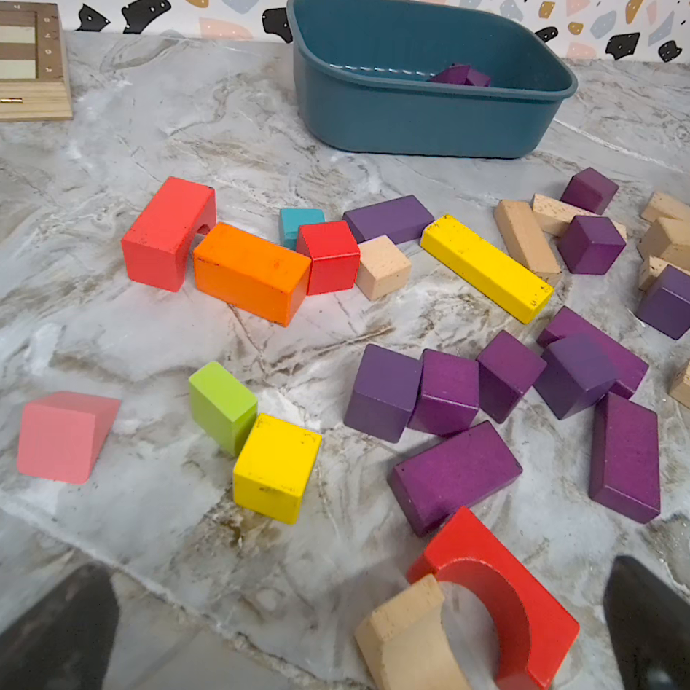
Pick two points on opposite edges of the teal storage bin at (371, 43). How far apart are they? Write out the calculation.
Real size ≈ 21.8 cm
Edges: (293, 65), (567, 97)
Size in the image = sqrt((567 - 293)^2 + (97 - 65)^2) = 276 px
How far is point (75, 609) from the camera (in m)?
0.081
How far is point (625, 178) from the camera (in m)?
0.461
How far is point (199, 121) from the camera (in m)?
0.380
